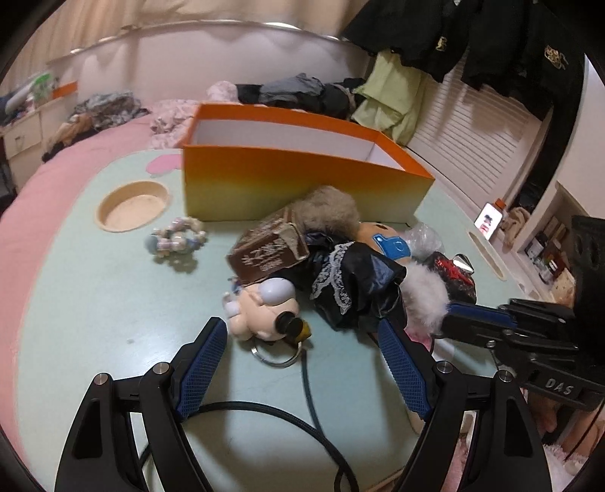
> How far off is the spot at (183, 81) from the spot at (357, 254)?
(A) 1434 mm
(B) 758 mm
A
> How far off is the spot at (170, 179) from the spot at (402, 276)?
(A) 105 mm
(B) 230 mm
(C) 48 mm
B
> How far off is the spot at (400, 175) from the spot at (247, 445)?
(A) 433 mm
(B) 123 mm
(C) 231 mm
C
